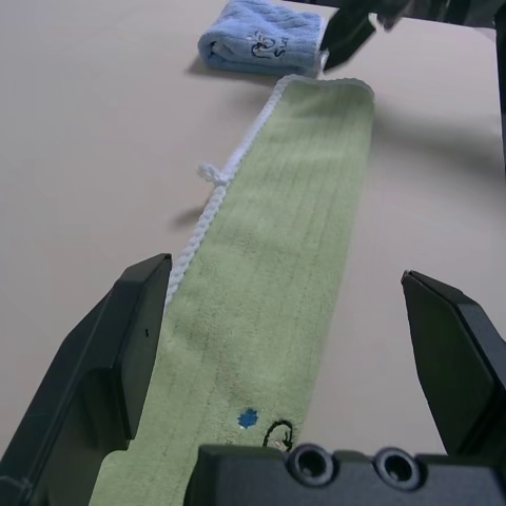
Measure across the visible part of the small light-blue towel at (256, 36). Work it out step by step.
Physical span ≈ 12.2 cm
Endpoints: (207, 31), (318, 43)
Span in the image = √((318 − 207)² + (43 − 31)²) = 112 px
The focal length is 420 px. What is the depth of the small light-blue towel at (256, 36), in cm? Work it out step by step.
Depth = focal length × physical span ÷ span in the image = 420 × 12.2 ÷ 112 = 45.8 cm
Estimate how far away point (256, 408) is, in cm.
22.8
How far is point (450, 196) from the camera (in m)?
0.37
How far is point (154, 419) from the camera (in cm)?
22.7
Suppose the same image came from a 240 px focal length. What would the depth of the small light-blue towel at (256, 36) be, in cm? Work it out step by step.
Depth = focal length × physical span ÷ span in the image = 240 × 12.2 ÷ 112 = 26.1 cm
